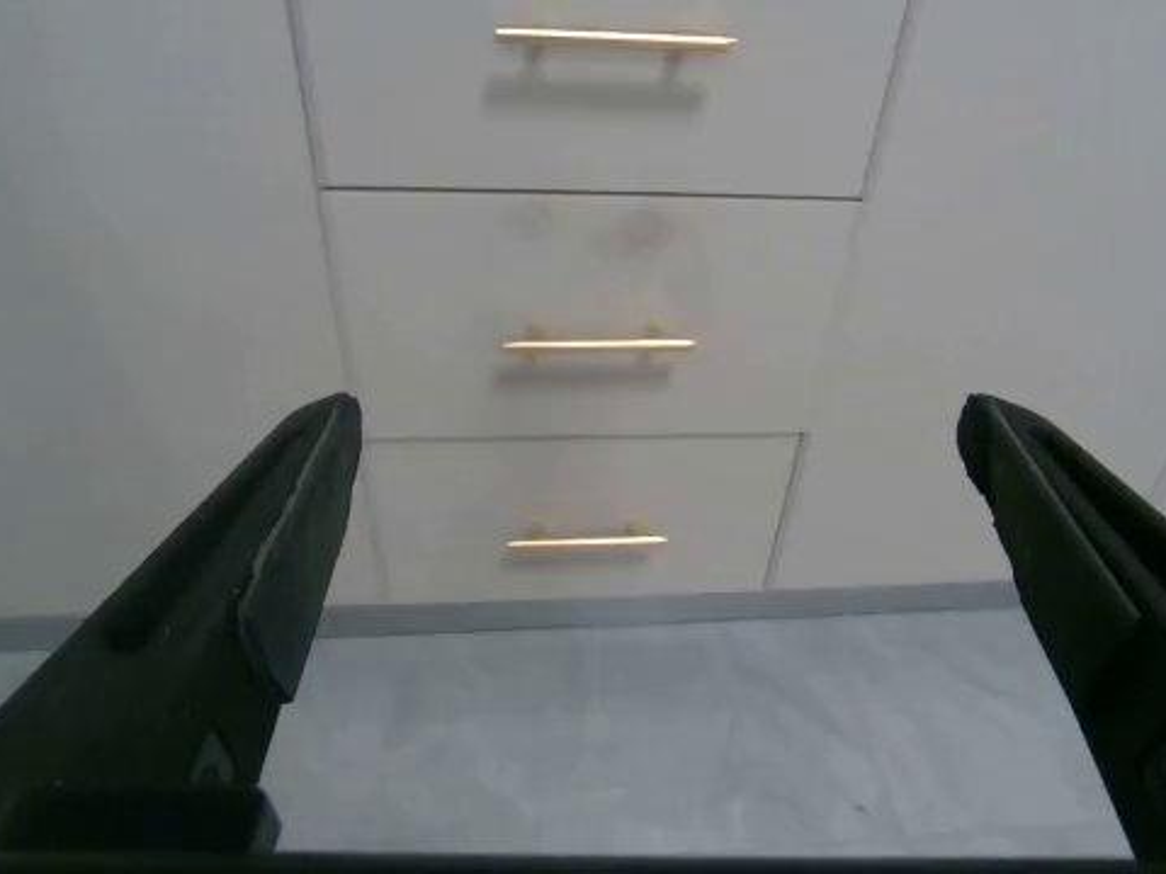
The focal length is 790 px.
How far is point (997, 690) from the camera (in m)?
0.846
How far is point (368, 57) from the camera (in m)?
0.482
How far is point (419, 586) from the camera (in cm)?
76.6
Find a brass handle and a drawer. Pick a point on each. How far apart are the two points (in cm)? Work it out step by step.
Brass handle: pixel (542, 37), depth ~ 48.1 cm
Drawer: pixel (450, 110), depth ~ 50.5 cm
Offset in the image plane ~ 7.0 cm
Depth offset = 50.5 - 48.1 = 2.4 cm
Straight-line distance = sqrt(offset in the image plane**2 + depth offset**2) = sqrt(7.0**2 + 2.4**2) = 7.4 cm
